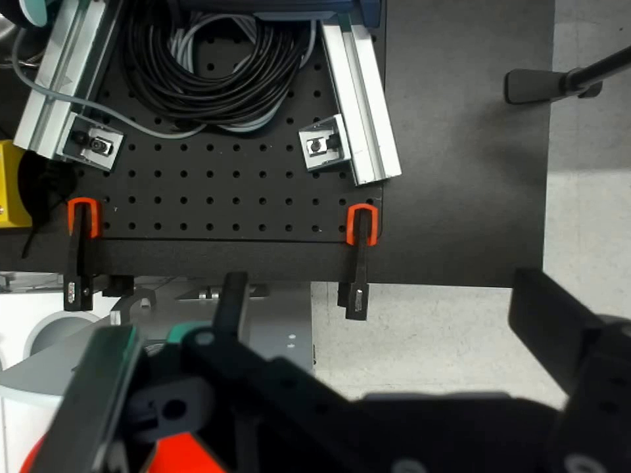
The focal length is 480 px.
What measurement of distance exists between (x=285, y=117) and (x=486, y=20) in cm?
20.9

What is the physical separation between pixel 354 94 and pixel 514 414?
14.42 inches

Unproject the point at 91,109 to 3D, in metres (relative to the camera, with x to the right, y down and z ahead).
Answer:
(-0.209, -0.119, 0.441)

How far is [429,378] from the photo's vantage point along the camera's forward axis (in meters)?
1.199

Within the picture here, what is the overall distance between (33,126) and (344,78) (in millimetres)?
277

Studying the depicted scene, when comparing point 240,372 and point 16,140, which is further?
point 16,140

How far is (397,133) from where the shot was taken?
465mm

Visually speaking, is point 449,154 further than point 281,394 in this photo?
Yes

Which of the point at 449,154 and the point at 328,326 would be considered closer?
the point at 449,154

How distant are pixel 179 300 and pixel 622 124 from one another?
1174 mm

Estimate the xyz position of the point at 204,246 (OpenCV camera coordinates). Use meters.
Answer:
(-0.109, 0.010, 0.468)

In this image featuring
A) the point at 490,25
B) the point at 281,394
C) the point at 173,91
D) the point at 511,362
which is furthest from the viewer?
the point at 511,362

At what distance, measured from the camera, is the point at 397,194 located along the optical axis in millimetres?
469

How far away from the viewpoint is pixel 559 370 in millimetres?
137

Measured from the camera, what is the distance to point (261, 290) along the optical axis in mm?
693

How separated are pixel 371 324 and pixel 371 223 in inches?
31.20

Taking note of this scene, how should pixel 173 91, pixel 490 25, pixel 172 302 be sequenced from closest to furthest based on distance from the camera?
1. pixel 173 91
2. pixel 490 25
3. pixel 172 302

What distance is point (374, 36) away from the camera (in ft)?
1.479

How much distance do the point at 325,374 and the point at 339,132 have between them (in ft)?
2.935

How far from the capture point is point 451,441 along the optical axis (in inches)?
3.33

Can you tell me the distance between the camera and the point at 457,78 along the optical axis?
464mm

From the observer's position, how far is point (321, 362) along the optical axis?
121.0 centimetres

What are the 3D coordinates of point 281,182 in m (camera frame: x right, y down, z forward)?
(-0.033, -0.051, 0.459)
